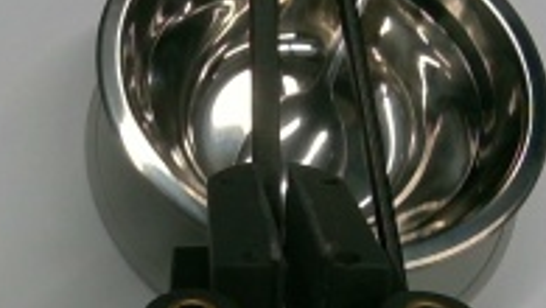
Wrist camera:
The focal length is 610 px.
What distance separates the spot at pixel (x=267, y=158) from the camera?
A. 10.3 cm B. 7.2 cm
A. 10.3 cm
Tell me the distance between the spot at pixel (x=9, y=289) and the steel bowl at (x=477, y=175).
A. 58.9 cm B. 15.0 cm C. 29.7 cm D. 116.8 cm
B. 15.0 cm
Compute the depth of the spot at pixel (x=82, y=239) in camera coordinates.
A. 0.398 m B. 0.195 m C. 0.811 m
B. 0.195 m
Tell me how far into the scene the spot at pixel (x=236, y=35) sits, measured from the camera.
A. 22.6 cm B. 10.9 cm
A. 22.6 cm
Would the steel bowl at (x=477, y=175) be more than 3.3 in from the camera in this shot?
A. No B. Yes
B. Yes
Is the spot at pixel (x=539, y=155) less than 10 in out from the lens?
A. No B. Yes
B. Yes
